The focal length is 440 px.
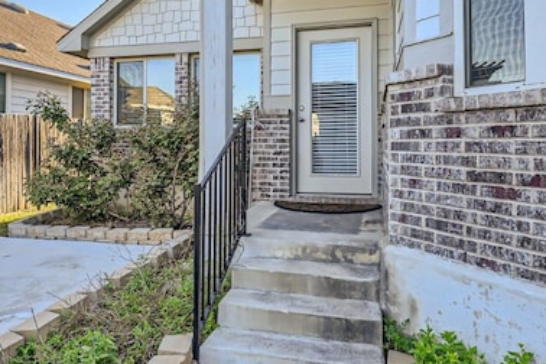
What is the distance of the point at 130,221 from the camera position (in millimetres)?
5789

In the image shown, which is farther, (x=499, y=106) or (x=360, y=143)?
(x=360, y=143)

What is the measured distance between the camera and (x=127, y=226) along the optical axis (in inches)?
219

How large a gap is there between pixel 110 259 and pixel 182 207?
4.08 feet

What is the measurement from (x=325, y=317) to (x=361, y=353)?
27 cm

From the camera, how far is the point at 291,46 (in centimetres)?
533

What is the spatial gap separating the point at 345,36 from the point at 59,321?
13.9ft

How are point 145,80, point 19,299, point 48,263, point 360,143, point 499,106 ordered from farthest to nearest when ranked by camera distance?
point 145,80
point 360,143
point 48,263
point 19,299
point 499,106

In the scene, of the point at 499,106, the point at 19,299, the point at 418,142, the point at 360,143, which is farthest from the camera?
the point at 360,143

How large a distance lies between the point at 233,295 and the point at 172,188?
9.00 feet

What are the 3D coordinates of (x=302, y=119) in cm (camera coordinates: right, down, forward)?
(36, -78, 545)

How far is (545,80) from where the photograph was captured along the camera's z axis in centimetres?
212

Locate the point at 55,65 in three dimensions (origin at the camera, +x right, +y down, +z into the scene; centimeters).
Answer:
(-562, -300, 1097)

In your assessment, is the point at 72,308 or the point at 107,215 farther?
the point at 107,215

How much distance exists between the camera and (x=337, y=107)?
5.36 meters

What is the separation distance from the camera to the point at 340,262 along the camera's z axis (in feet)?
10.4

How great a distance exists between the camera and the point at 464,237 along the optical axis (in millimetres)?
2489

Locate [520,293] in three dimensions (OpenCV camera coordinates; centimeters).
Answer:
(115, 52, 218)

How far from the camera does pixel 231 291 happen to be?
3008 millimetres

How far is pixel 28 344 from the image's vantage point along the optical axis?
2487 millimetres

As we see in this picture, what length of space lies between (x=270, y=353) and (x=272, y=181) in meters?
3.03

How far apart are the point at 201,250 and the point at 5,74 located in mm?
9566
